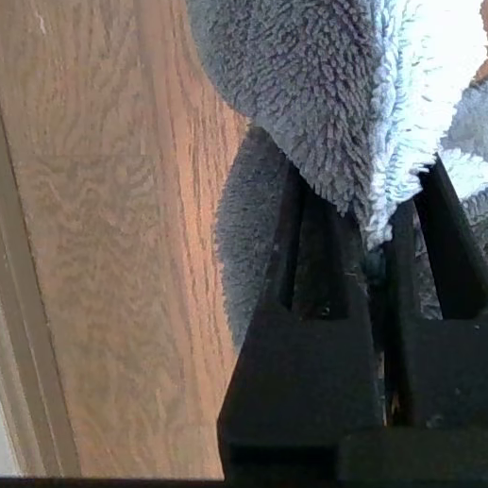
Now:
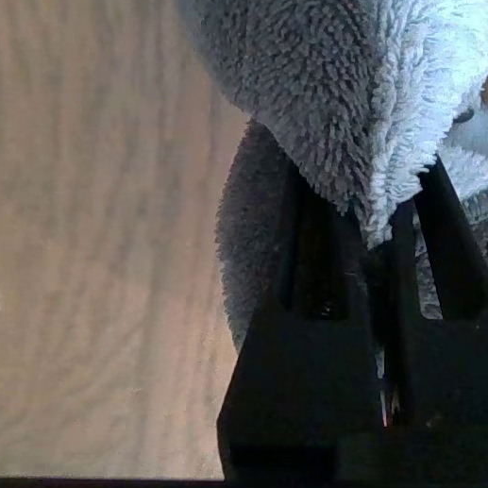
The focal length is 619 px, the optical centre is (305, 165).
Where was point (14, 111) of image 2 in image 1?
out of view
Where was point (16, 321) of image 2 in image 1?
[60, 39]
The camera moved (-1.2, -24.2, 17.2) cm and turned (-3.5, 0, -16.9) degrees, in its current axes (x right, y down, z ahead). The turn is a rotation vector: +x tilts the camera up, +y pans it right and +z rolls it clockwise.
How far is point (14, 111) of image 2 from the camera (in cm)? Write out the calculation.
In image 1: out of view, so can't triangulate
Depth ≈ 23.0 cm
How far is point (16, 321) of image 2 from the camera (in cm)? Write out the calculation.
In image 1: (60, 39)
Lens distortion: small
Corrected for the turn = (60, 39) rotated by (3.5, 0, 16.9) degrees = (109, -68)
Disparity in y = -68 − 321 = -389 px
Pixels from centre = -68 − 165 = -233 px
Depth = (focal length × move down − pixels from centre × move ahead) / disparity = (619 × (-24.2) − (-233) × 17.2) / (-389) = (-14979.8 − (-4007.6)) / (-389) = -10972.2 / (-389) = 28.2 cm
